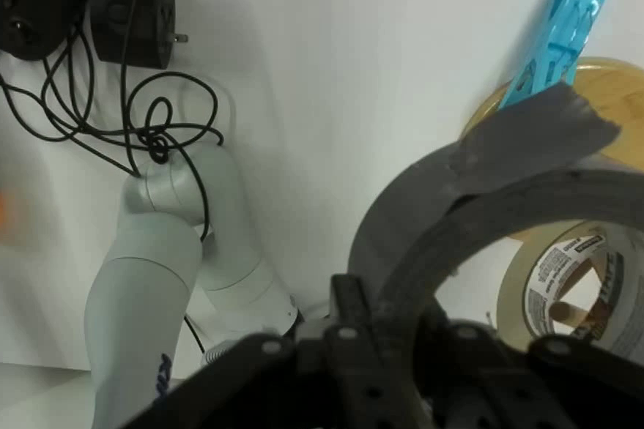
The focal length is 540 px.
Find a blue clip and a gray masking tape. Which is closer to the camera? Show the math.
Blue clip: pixel (576, 3), depth ≈ 35.4 cm
Gray masking tape: pixel (522, 176), depth ≈ 12.4 cm
Depths: 12.4 < 35.4
Closer: gray masking tape
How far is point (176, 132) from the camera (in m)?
0.490
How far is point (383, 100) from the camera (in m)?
0.444
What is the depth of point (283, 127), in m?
0.474
